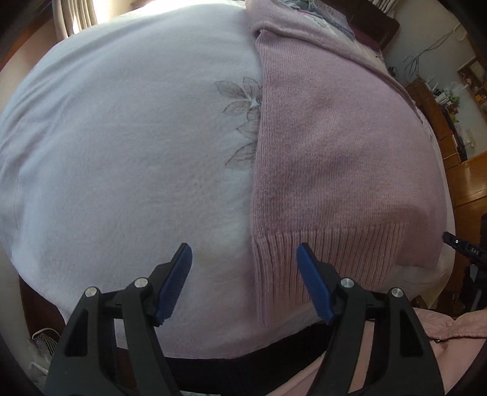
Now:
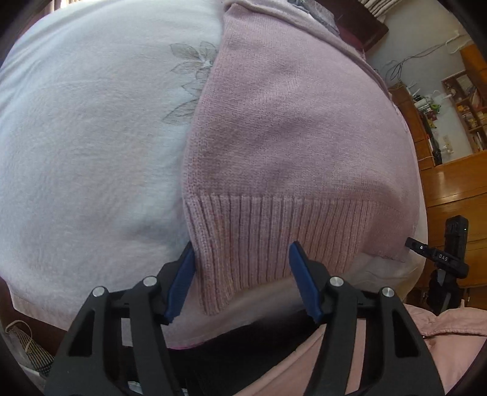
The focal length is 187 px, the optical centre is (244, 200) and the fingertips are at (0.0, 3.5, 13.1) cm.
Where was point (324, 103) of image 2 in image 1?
[361, 135]
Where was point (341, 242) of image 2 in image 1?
[377, 259]
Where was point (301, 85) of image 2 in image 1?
[340, 119]
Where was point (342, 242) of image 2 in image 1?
[378, 259]
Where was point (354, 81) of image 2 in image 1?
[383, 102]
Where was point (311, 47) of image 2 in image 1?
[341, 71]
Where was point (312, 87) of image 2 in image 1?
[349, 120]
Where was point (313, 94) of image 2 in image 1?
[351, 128]
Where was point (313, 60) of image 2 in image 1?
[346, 87]
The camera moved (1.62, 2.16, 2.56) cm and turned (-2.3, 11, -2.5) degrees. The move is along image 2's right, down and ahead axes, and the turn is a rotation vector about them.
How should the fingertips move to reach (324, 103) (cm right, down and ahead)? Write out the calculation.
Same point in image 1: (361, 135)
Lens distortion: too large to triangulate
Depth ≈ 13.9 cm
Right of the camera ≈ 7.1 cm
Down from the camera ≈ -8.6 cm
From the fingertips = (right, down, depth) - fingertips = (7.1, -8.6, 13.9) - (0.0, 3.5, 13.1) = (7.1, -12.1, 0.8) cm
Between the fingers? no
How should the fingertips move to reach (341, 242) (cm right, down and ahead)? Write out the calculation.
Same point in image 1: (377, 259)
Lens distortion: too large to triangulate
Depth ≈ 13.6 cm
Right of the camera ≈ 8.0 cm
Down from the camera ≈ 3.5 cm
From the fingertips = (right, down, depth) - fingertips = (8.0, 3.5, 13.6) - (0.0, 3.5, 13.1) = (8.0, 0.0, 0.5) cm
Between the fingers? no
